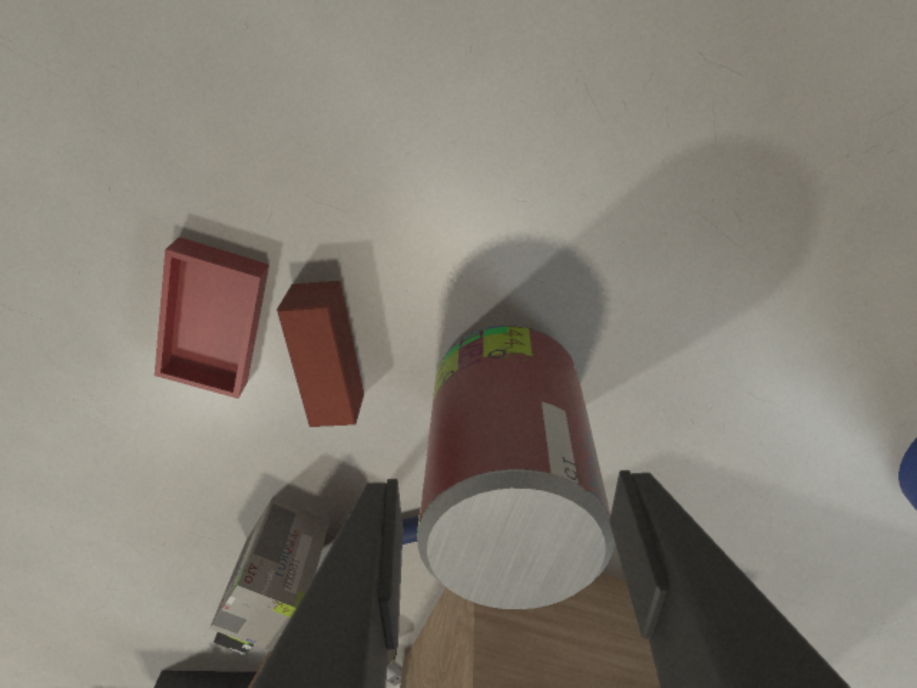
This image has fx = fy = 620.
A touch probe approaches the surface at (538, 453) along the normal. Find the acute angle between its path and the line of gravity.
about 90°

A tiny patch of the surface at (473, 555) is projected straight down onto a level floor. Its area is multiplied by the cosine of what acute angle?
about 0°

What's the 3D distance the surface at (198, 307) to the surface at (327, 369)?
about 3 inches

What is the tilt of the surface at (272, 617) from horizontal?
about 0°

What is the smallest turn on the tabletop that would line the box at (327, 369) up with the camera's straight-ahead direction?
about 9°

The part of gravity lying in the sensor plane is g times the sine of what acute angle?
about 32°

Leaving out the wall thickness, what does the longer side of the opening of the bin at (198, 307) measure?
about 3 inches

